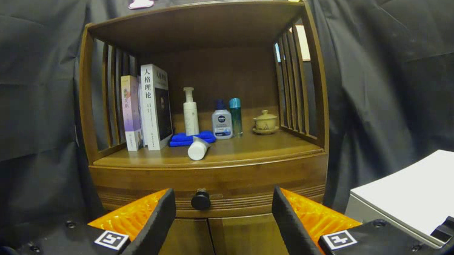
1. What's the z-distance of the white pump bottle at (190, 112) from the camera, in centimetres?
61.7
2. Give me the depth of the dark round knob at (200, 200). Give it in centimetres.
35.4
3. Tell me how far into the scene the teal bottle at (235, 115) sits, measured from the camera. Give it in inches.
24.9
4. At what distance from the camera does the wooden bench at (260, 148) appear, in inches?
18.5
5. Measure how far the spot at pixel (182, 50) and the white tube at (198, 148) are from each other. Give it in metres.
0.474
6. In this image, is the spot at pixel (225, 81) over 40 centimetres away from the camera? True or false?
True
